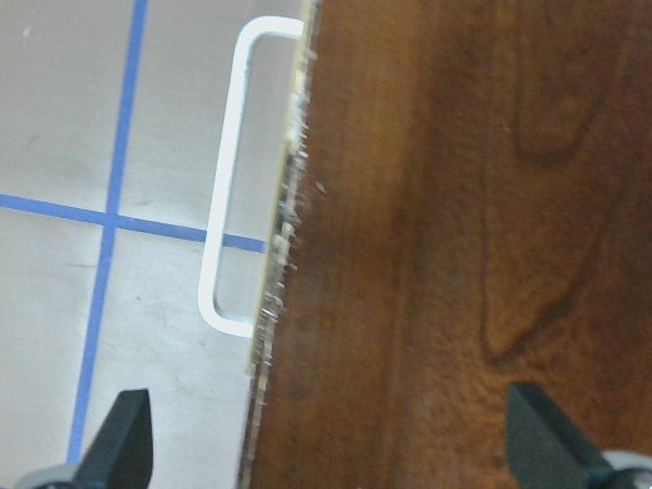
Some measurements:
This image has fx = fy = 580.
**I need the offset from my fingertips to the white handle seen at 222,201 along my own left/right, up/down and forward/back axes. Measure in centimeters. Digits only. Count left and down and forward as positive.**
(+6.0, -1.5, +30.4)

